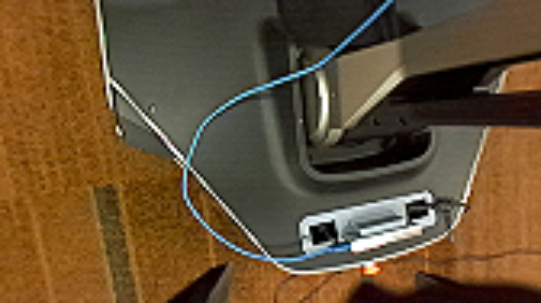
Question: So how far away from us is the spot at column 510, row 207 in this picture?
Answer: Maybe 0.947m.

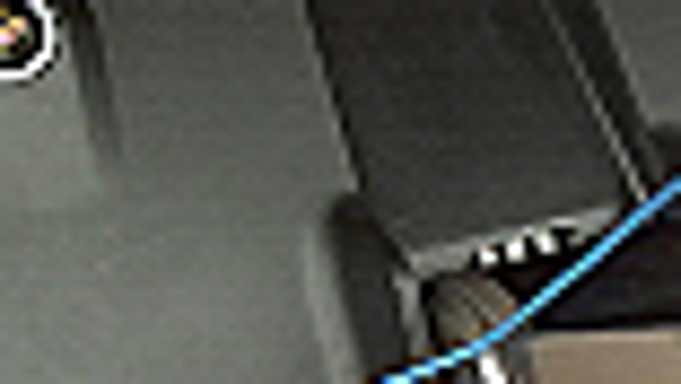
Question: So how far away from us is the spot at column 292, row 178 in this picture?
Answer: Maybe 0.440m.

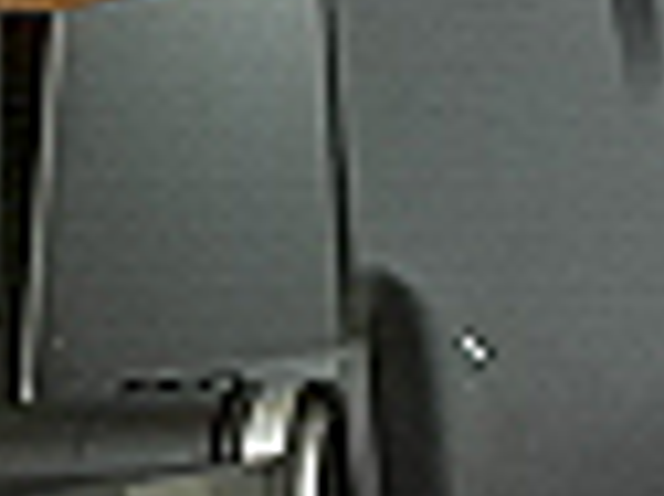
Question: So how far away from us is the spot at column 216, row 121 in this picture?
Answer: Maybe 0.508m.

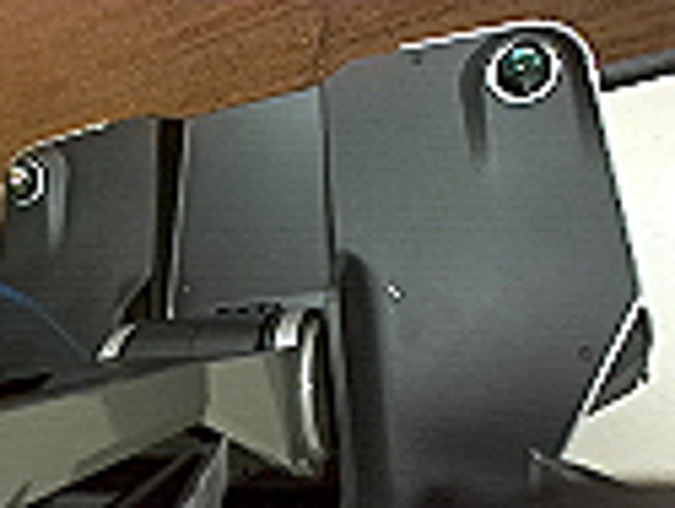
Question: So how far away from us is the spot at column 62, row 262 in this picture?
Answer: Maybe 0.524m.

